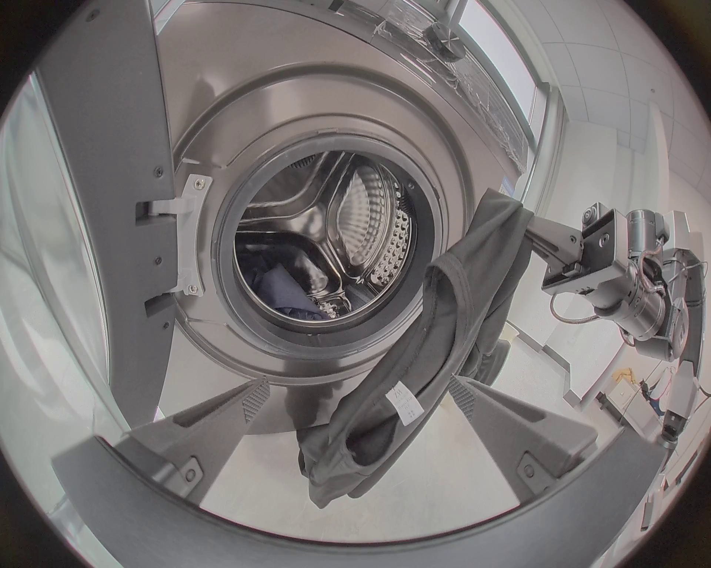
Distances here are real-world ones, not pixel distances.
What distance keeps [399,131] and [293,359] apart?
35.0 cm

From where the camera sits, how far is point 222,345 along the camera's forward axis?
0.752 ft

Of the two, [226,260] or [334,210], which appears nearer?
[226,260]

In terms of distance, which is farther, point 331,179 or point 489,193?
point 331,179

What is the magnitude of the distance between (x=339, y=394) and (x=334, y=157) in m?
0.55

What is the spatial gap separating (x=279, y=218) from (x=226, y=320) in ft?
0.97

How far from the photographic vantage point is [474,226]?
132mm

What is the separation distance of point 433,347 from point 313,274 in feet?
1.52

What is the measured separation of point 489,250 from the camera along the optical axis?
12.1 centimetres

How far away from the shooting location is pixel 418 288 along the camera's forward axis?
322 mm

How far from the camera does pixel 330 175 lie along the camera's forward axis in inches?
16.82

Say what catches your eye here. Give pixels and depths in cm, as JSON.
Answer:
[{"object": "hanging garment", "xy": [414, 371], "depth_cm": 14.5}, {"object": "drum", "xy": [327, 236], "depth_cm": 49.9}]

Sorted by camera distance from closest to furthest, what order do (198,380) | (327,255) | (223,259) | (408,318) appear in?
(223,259) → (198,380) → (408,318) → (327,255)

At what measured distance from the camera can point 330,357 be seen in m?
0.31

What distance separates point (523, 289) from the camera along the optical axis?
177.3 cm

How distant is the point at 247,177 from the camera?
0.15 metres

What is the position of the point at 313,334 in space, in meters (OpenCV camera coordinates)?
(-0.076, 0.093, 0.340)

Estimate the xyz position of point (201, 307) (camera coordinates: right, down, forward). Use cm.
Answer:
(-18.7, 2.9, 19.4)
